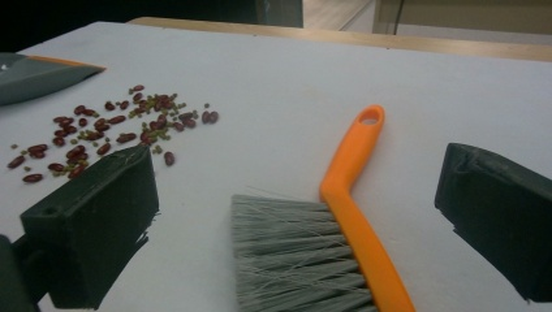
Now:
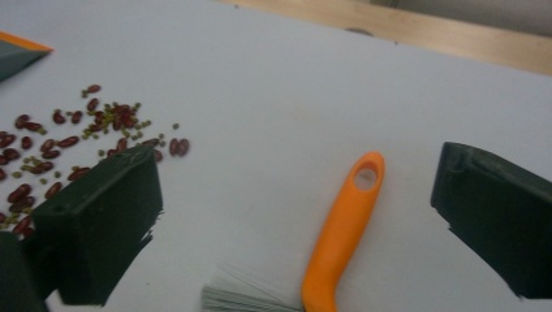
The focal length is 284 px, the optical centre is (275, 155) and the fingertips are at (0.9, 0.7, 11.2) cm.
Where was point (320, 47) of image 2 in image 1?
[326, 54]
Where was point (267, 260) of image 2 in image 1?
[288, 181]
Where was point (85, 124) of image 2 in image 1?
[131, 108]
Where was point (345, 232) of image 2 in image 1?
[355, 149]
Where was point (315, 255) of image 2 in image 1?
[331, 166]
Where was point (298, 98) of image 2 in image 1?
[309, 84]
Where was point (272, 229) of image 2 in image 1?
[291, 163]
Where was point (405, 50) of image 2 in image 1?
[398, 52]
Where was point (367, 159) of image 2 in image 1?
[370, 108]
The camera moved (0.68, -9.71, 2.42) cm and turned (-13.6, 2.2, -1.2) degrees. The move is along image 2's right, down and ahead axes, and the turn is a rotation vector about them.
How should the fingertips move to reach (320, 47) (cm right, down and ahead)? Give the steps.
Same point in image 1: (326, 54)
Lens distortion: small
Without the rotation = (326, 54) rotated by (13.6, -2.2, 1.2) degrees = (323, -28)
Disparity in y = -28 - 47 = -75 px
Pixels from centre = -28 - 155 = -183 px
Depth = (focal length · move down - pixels from centre · move ahead) / disparity = (284 · (-9.71) - (-183) · 2.42) / (-75) = (-2757.64 - (-442.86)) / (-75) = -2314.78 / (-75) = 30.9 cm
Right of the camera ≈ 5.0 cm
Down from the camera ≈ -11.9 cm
Offset = (right, down, depth) - fingertips = (5.0, -11.9, 30.9) - (0.9, 0.7, 11.2) = (4.1, -12.6, 19.7) cm
Would closing now pinch that exact spot? no
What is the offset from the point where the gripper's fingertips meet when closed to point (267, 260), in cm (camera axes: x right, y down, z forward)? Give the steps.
Same point in image 1: (288, 181)
Lens distortion: small
Without the rotation = (288, 181) rotated by (13.6, -2.2, 1.2) degrees = (277, 113)
Disparity in y = 113 - 260 = -147 px
Pixels from centre = 113 - 155 = -42 px
Depth = (focal length · move down - pixels from centre · move ahead) / disparity = (284 · (-9.71) - (-42) · 2.42) / (-147) = (-2757.64 - (-101.64)) / (-147) = -2656 / (-147) = 18.1 cm
Right of the camera = (x - centre x) · depth / focal length = (267 - 275) · 18.1 / 284 = -0.5 cm
Down from the camera = (y - centre y) · depth / focal length = (260 - 155) · 18.1 / 284 = 6.7 cm
Offset = (right, down, depth) - fingertips = (-0.5, 6.7, 18.1) - (0.9, 0.7, 11.2) = (-1.4, 6.0, 6.9) cm
Would closing now pinch that exact spot? no
